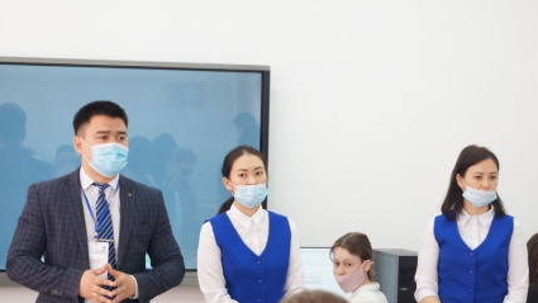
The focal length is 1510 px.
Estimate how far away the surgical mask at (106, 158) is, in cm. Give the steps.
Endpoints: (88, 160), (127, 160)
Real size ≈ 13.6 cm
Size in the image = 127 - 88 = 39 px
Distance from the camera = focal length · real size / size in the image = 1510 · 13.6 / 39 = 526.6 cm
